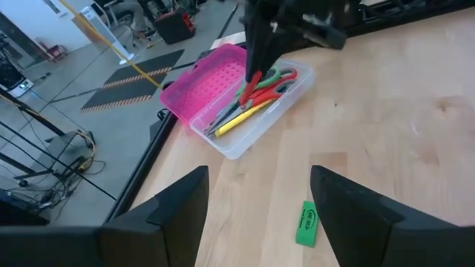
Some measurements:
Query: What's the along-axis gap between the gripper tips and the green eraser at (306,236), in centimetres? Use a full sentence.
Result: Counting only the direction the gripper points, the green eraser at (306,236) is ahead of the jaw tips by 11.1 cm.
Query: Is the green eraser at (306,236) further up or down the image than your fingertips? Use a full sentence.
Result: In the image, the green eraser at (306,236) appears further down.
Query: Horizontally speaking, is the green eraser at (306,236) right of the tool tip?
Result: Yes
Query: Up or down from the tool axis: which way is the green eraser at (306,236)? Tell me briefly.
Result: Move the gripper down.
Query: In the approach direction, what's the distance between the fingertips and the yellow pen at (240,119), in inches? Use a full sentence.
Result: The axial distance from the jaws to the yellow pen at (240,119) is 12.5 in.
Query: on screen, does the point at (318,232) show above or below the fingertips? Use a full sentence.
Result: In the shot, the point at (318,232) is below the fingertips.
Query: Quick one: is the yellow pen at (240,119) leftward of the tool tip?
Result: Yes
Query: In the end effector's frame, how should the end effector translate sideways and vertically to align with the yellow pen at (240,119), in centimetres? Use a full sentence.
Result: Move the gripper 1.0 cm to the left and 6.3 cm down.
